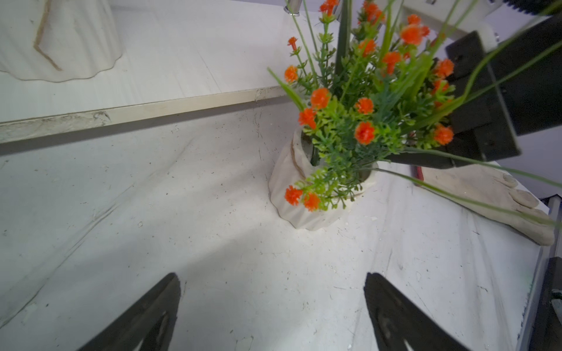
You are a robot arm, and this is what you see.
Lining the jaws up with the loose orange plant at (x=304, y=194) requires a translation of 0.019 m right and 0.016 m up.
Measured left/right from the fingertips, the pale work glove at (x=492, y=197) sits 0.354 m right.
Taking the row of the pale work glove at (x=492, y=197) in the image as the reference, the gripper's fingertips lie below it.
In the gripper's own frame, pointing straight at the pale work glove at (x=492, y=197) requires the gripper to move down.
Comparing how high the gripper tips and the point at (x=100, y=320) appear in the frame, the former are higher.
